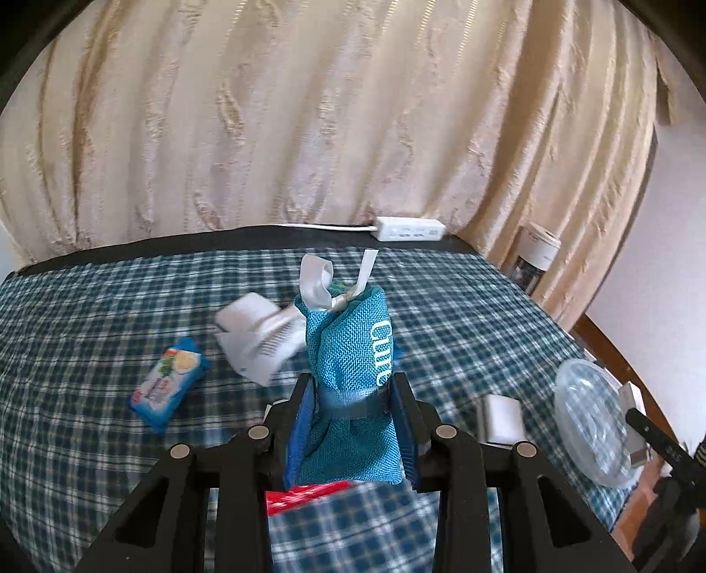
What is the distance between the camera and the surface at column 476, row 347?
34.3 cm.

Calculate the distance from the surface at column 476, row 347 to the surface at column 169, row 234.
54.6 cm.

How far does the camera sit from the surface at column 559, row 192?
59.1 cm.

